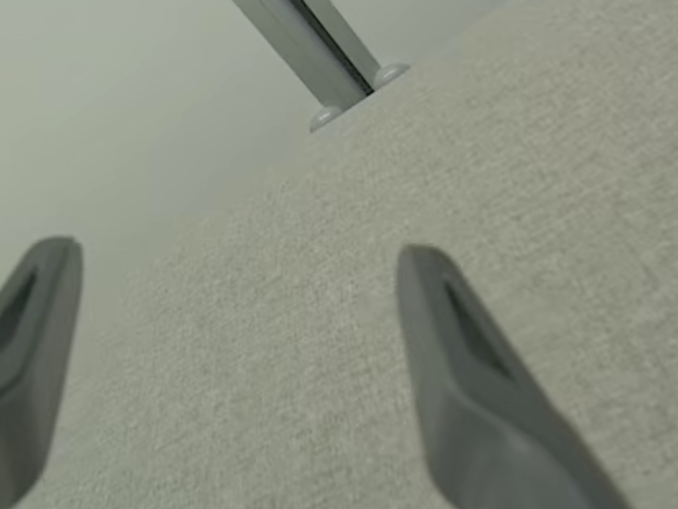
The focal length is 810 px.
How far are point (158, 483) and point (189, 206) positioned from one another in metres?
0.524

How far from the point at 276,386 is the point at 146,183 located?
53.1 cm

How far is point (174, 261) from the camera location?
418 millimetres

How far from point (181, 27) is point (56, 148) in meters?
0.177

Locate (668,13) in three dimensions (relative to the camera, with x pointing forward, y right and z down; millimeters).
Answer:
(299, 118, -87)

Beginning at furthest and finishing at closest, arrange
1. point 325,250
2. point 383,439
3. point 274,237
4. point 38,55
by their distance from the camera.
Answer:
point 38,55
point 274,237
point 325,250
point 383,439

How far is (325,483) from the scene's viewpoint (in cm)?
24.0

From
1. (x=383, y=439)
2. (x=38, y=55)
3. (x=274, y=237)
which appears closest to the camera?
(x=383, y=439)

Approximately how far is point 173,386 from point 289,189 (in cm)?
12.1

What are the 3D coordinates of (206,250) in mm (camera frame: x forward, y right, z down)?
(406, -69, -3)

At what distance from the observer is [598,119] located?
28.0cm

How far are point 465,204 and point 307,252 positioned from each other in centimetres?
7.4

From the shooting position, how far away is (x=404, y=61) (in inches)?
27.76

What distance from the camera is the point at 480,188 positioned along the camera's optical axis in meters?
0.292

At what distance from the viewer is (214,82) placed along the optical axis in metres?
0.711

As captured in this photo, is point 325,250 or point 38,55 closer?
point 325,250

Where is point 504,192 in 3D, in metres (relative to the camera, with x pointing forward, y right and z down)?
(0.282, 0.056, -0.022)

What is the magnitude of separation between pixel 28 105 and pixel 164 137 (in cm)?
13.0

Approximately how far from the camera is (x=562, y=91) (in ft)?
0.999

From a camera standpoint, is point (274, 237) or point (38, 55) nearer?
point (274, 237)

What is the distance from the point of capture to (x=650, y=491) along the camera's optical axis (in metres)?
0.186

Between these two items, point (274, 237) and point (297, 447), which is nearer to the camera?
point (297, 447)

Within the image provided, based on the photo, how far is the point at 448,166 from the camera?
0.316 m
